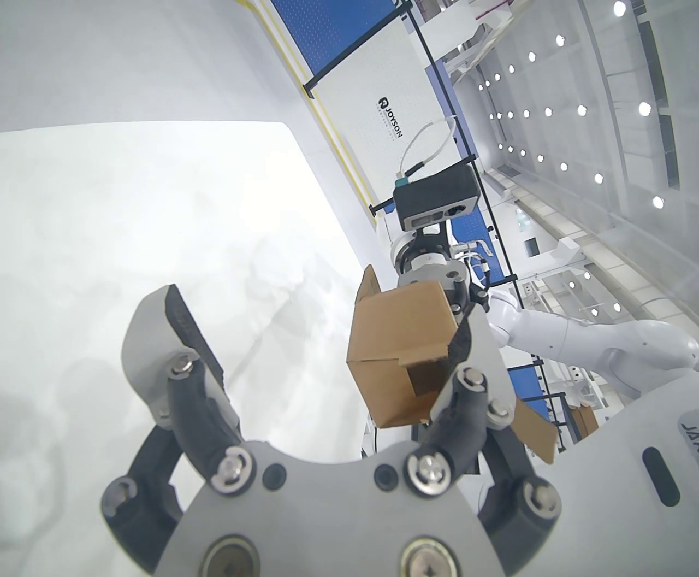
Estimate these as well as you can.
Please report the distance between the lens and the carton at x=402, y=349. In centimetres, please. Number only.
17.5
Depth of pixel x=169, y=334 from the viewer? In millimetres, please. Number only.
82
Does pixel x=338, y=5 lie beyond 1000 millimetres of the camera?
yep
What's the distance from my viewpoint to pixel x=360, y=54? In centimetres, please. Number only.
235.1
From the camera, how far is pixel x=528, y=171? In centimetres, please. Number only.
562.8
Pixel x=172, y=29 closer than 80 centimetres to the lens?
nope
